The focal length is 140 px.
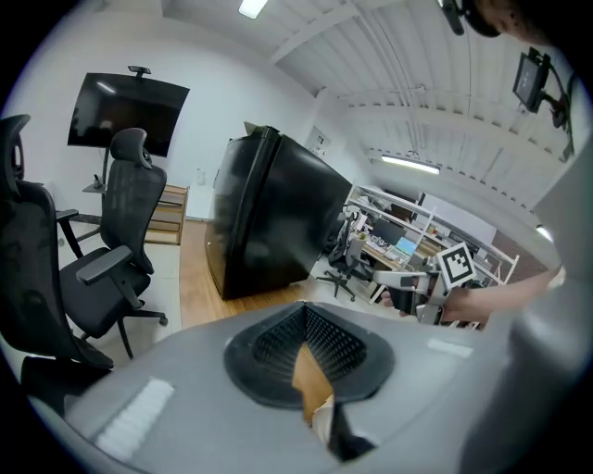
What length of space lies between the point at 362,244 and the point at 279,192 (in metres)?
1.55

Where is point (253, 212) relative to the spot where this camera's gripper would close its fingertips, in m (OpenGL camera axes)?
(-0.113, 0.105, -0.199)

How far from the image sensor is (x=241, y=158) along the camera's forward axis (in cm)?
31.3

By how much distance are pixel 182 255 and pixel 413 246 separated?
9.298 feet

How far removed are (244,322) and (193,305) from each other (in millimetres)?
382

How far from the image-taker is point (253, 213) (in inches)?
12.21

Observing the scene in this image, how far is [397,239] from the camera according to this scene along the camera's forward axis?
2252 mm

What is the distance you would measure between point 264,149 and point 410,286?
0.39 m

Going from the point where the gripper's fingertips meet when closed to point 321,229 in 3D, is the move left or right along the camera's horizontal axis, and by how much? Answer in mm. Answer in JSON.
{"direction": "right", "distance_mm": 75}

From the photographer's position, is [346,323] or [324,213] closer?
[346,323]

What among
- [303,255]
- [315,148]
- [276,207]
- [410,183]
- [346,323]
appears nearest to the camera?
[346,323]

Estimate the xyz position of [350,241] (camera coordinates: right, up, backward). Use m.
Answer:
(0.656, -0.079, -1.718)

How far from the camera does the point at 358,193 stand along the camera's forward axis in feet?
11.67

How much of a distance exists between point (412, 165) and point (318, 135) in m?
2.17

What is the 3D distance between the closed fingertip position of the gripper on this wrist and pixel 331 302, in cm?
55.7

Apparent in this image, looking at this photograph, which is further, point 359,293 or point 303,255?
point 359,293

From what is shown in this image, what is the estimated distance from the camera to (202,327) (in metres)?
0.07

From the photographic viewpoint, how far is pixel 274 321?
7.7 centimetres

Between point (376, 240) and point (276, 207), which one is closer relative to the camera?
point (276, 207)

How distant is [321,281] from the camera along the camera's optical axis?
203.6 centimetres

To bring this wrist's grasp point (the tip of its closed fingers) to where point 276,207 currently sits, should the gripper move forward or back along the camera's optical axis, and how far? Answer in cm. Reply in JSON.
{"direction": "forward", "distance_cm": 23.0}

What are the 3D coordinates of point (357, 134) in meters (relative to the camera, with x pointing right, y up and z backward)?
(1.265, 2.195, -2.539)

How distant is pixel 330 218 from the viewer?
507 mm

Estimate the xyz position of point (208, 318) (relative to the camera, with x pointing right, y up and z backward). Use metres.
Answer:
(-0.242, -0.226, -0.304)

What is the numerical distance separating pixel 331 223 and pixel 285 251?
8.20 inches

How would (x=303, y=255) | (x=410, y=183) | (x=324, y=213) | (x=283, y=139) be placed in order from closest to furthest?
(x=283, y=139) → (x=324, y=213) → (x=303, y=255) → (x=410, y=183)

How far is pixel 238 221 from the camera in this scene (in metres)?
0.31
